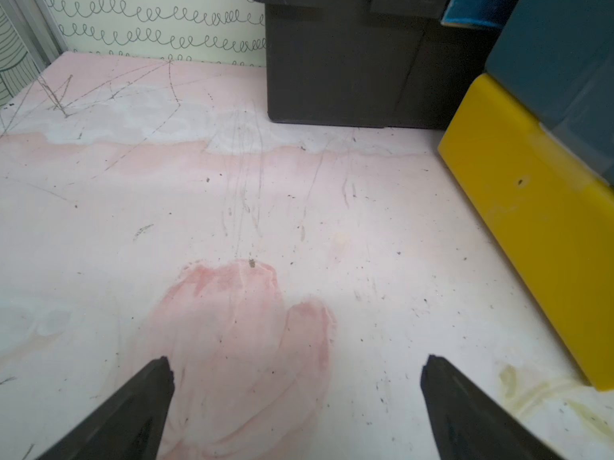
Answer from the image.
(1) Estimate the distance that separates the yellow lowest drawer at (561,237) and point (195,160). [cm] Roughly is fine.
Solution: 27 centimetres.
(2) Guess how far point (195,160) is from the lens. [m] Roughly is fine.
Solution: 0.24 metres.
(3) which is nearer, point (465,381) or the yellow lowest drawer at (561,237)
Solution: Point (465,381).
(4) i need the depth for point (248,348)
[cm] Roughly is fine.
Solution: 15 centimetres.
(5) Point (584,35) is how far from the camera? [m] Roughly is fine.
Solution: 0.15 metres.
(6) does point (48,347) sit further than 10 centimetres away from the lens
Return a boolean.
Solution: True
